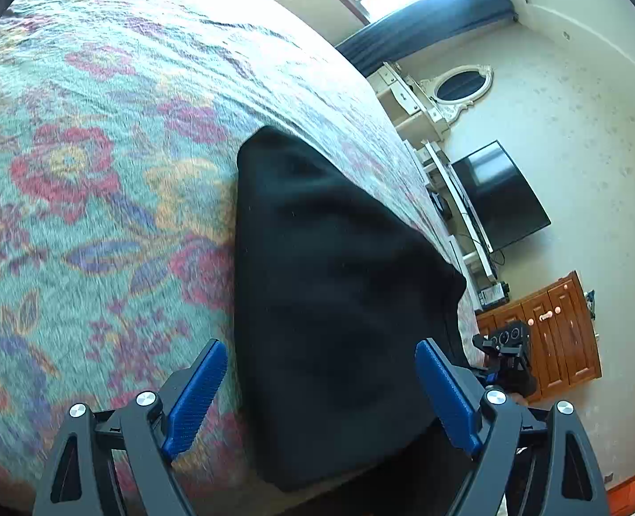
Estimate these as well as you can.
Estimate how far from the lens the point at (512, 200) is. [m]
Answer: 1.60 m
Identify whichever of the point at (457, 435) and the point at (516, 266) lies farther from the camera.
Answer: the point at (516, 266)
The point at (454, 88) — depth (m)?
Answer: 2.39 m
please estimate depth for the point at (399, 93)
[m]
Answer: 2.33 m
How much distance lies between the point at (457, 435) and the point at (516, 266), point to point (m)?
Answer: 2.17 m
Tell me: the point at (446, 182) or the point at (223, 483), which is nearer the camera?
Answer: the point at (223, 483)
